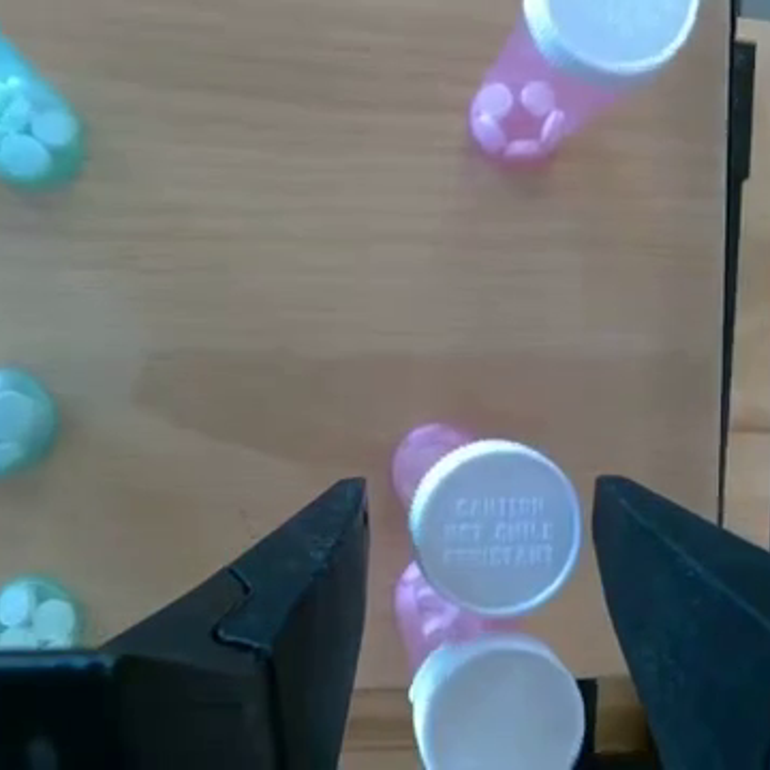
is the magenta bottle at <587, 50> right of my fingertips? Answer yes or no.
yes
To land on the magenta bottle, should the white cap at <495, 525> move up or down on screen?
up
